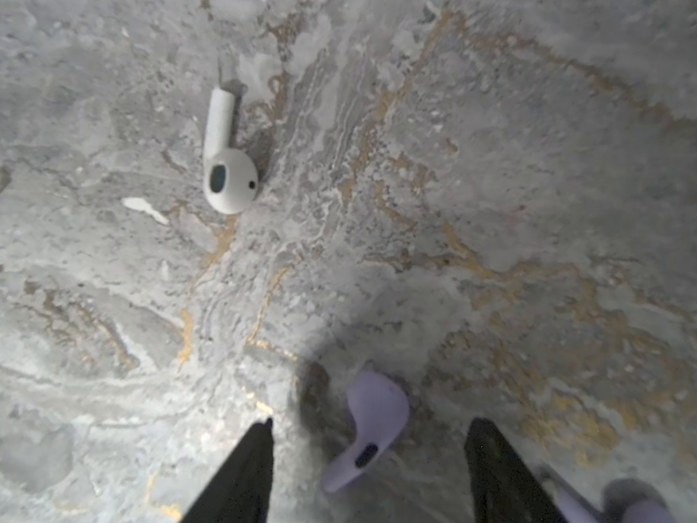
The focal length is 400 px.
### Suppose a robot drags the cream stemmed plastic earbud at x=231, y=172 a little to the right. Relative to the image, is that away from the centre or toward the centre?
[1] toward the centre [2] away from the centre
[1] toward the centre

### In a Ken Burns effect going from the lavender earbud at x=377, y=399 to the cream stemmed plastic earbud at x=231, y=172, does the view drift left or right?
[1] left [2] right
[1] left

